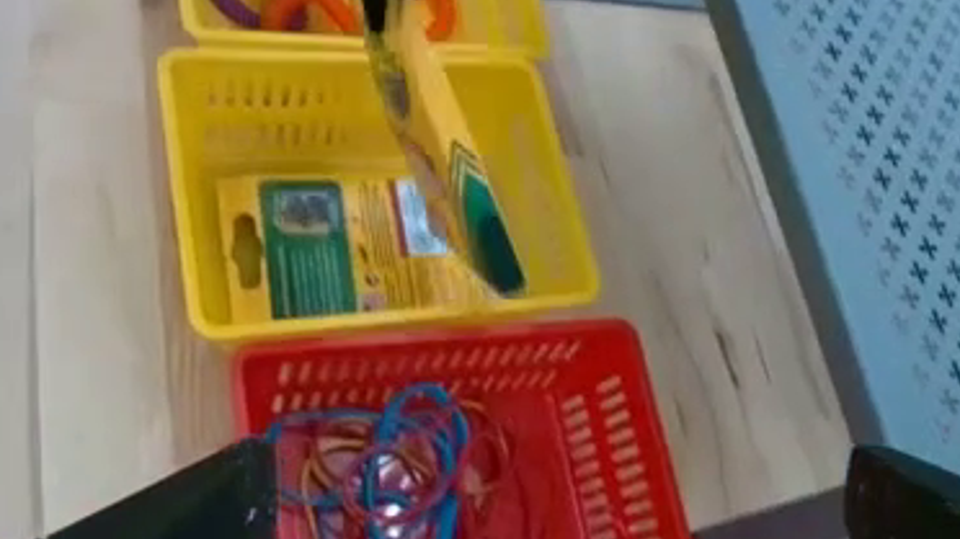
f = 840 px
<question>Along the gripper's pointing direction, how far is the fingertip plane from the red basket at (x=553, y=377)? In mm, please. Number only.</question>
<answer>225</answer>
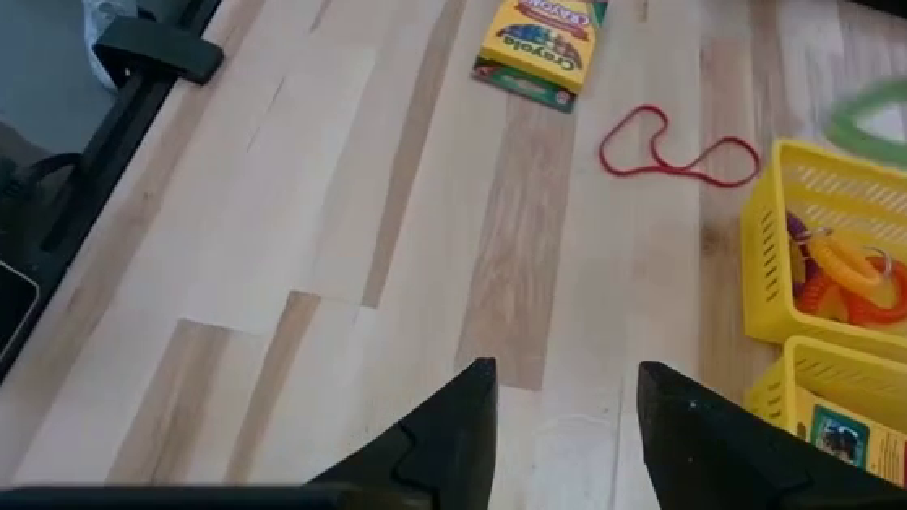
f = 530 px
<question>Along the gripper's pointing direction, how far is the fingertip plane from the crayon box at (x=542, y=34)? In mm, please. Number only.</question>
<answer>297</answer>
